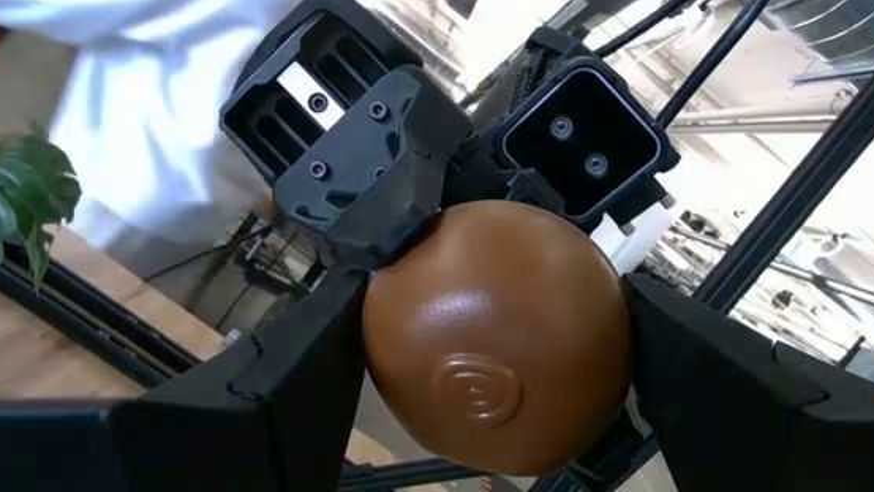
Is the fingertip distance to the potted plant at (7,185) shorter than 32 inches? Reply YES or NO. YES
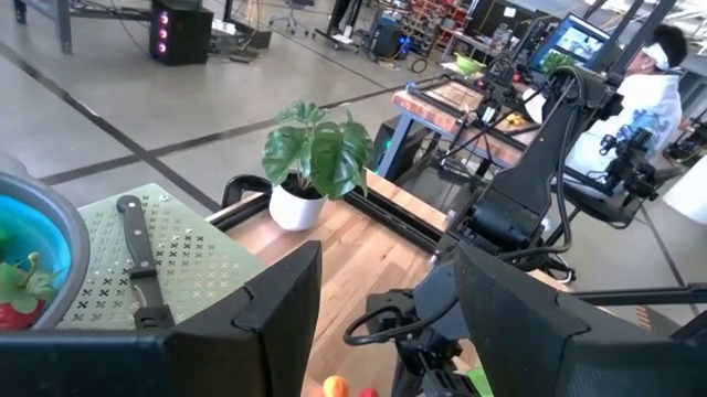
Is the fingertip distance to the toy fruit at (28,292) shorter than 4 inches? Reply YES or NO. NO
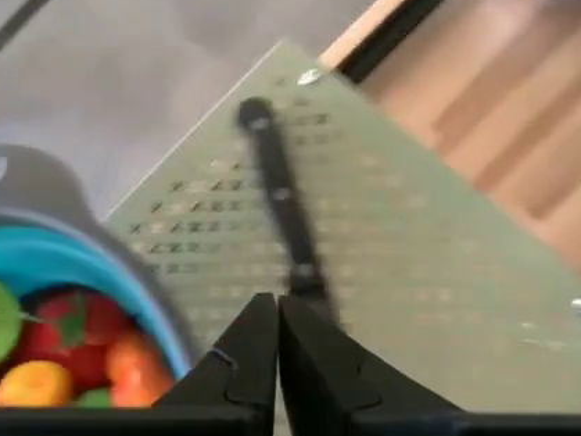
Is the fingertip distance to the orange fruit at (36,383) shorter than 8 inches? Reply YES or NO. YES
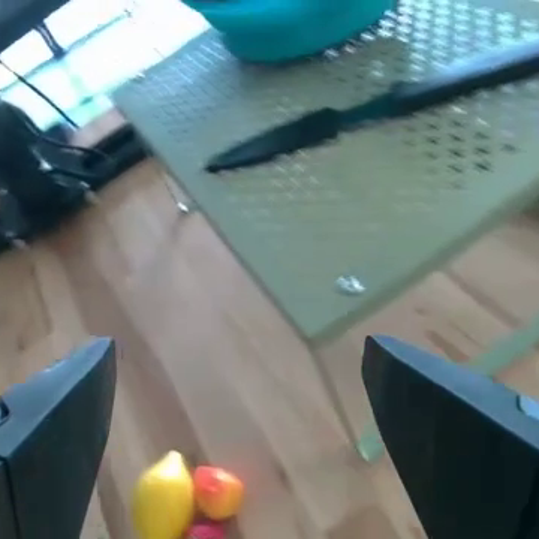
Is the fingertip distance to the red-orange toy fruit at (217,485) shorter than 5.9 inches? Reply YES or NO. NO
